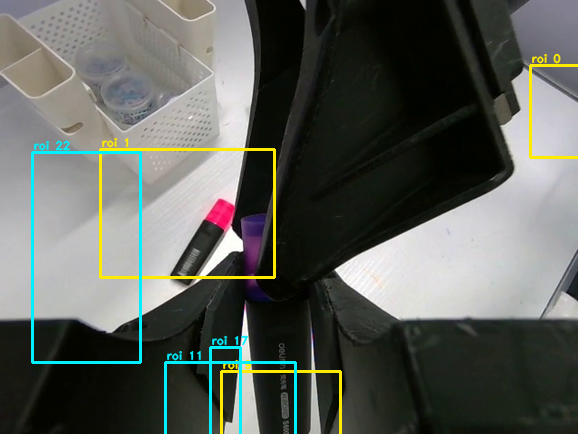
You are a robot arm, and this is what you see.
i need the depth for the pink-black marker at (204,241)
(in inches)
Approximately 15 in.

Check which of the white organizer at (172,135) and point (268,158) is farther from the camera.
The white organizer at (172,135).

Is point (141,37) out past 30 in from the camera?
No.

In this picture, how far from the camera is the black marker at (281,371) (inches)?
Approximately 6 in.

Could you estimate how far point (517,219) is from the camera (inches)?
Approximately 18 in.

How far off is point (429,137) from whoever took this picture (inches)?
Approximately 4 in.

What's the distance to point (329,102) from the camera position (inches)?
Approximately 4 in.

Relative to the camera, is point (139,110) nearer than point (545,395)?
No.

